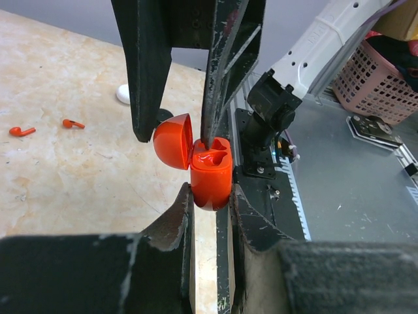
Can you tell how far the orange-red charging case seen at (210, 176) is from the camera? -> 11.5 centimeters
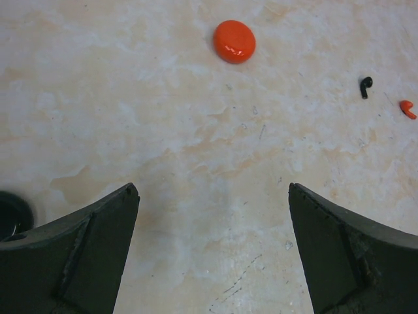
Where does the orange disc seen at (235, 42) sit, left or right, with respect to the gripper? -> right
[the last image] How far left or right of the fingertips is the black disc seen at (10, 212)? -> 14.0 centimeters left
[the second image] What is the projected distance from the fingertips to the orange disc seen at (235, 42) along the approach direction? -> 19.1 centimeters
